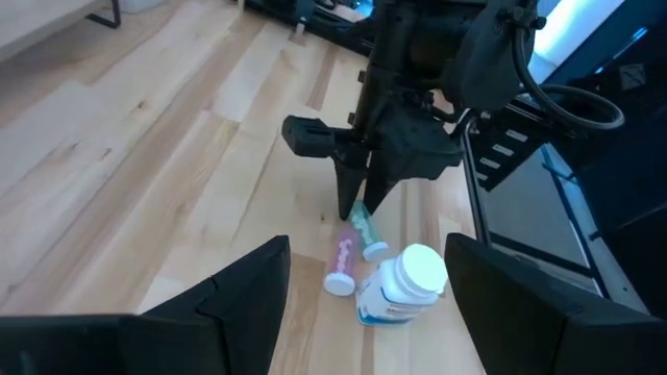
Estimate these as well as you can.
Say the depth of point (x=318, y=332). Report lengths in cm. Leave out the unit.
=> 28.1
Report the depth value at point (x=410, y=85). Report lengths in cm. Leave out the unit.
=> 27.8
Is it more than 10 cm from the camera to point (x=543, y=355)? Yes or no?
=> No
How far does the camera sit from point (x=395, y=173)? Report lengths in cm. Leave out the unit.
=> 26.9
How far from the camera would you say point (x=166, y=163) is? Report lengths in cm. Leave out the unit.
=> 33.2
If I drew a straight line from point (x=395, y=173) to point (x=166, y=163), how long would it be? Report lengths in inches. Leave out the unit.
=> 8.8
